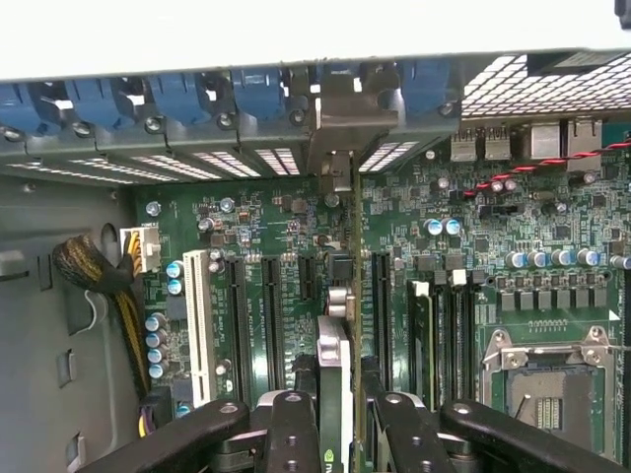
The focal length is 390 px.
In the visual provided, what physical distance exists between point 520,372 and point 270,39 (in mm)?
231

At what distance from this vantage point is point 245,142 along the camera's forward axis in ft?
0.370

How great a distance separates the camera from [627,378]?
0.225 meters

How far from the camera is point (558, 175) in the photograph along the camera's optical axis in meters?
0.219

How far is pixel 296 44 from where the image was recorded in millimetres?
67

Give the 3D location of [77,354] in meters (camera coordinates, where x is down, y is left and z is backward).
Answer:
(0.051, 0.108, -0.175)

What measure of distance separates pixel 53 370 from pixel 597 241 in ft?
0.933

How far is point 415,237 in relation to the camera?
22.2cm

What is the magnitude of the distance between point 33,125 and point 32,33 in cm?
4.4

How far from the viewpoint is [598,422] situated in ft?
0.748

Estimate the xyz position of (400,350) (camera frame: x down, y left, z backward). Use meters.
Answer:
(0.064, -0.050, -0.226)

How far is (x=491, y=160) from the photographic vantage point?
21.9 cm

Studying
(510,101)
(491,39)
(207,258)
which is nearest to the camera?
(491,39)

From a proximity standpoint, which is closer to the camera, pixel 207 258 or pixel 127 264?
pixel 127 264

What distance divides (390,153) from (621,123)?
0.153 metres

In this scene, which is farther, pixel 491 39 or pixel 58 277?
pixel 58 277

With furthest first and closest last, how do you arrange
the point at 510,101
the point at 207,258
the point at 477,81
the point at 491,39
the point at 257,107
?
the point at 207,258 → the point at 510,101 → the point at 477,81 → the point at 257,107 → the point at 491,39

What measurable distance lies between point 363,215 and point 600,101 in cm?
12.1

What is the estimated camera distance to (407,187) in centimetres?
22.1

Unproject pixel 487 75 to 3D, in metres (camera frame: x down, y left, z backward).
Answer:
(-0.055, -0.057, -0.128)

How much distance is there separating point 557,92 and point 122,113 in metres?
0.156

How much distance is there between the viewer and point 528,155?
0.636ft

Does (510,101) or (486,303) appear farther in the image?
(486,303)
